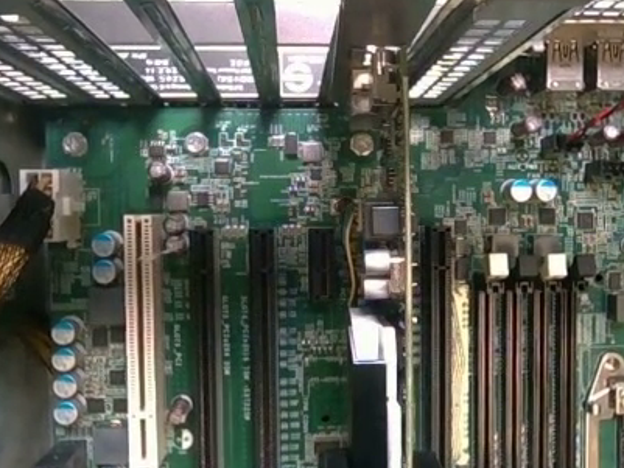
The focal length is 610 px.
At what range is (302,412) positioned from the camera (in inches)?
8.68

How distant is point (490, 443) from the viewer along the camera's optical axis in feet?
0.726

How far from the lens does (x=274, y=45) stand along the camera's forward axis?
149mm

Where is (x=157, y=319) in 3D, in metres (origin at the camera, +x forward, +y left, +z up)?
(0.210, 0.052, -0.029)

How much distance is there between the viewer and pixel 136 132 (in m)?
0.217

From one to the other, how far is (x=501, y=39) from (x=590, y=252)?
0.115 m

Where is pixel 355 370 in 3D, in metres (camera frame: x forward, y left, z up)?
(0.150, -0.011, -0.034)

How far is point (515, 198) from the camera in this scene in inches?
8.47

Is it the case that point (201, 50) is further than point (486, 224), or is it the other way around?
point (486, 224)

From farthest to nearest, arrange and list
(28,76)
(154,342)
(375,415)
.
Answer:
(154,342) → (28,76) → (375,415)

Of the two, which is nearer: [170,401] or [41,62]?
[41,62]

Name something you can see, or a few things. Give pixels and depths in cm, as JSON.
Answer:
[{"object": "gpu", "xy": [372, 386], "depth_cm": 14.9}, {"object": "motherboard", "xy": [536, 154], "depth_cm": 22.2}]

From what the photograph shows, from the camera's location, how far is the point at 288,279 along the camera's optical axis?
0.219m

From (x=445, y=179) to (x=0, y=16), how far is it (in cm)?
15.0

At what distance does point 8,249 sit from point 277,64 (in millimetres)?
84

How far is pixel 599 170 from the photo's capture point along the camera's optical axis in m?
0.222

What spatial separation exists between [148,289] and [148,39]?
0.303 feet

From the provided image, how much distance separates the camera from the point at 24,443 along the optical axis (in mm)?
204
